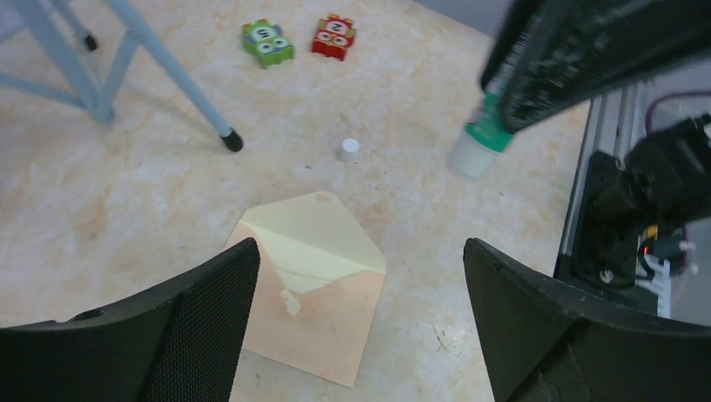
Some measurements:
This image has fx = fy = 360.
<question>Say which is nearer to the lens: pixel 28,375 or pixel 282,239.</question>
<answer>Pixel 28,375, I think.</answer>
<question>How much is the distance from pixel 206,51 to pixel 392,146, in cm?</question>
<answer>It's about 27.9 cm.</answer>
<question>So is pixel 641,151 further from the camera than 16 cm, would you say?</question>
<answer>yes</answer>
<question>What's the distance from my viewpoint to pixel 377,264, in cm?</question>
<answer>It's about 37.8 cm away.</answer>
